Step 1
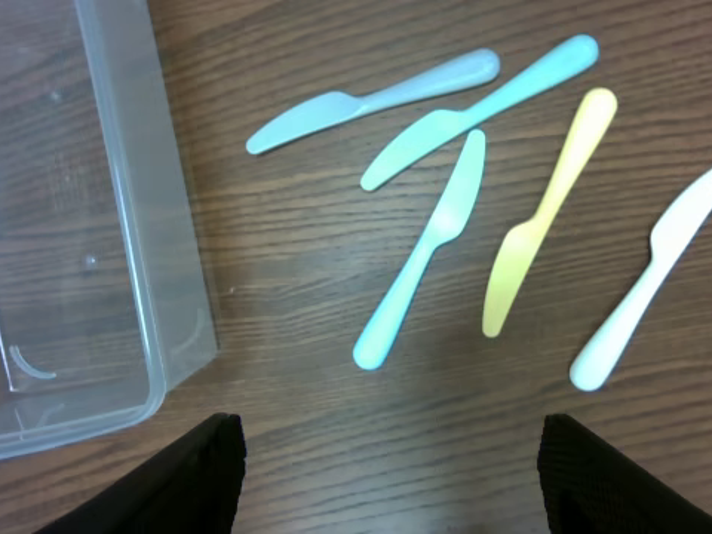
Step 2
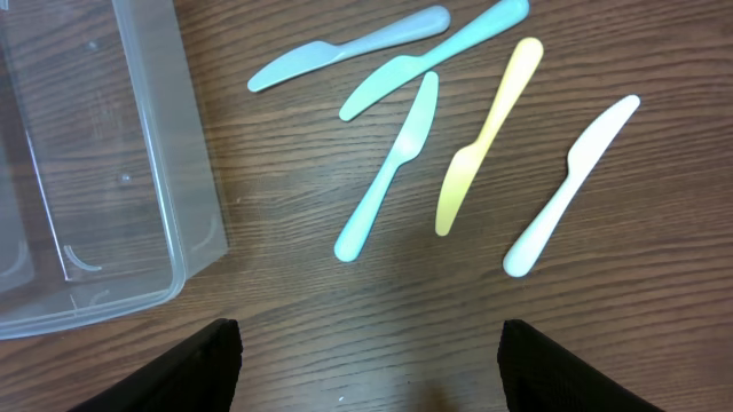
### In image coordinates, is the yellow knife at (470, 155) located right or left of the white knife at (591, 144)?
Left

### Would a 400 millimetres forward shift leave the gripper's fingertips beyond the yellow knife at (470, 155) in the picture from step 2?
Yes

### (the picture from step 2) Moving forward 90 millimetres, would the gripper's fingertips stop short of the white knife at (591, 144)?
Yes

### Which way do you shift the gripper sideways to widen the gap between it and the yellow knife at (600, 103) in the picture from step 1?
Left

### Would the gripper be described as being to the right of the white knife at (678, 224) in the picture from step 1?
No

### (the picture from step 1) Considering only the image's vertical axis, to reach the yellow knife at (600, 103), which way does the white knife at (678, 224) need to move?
Up

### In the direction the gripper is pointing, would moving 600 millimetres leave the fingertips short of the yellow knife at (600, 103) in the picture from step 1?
No

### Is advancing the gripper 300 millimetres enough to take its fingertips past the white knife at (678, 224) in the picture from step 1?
Yes

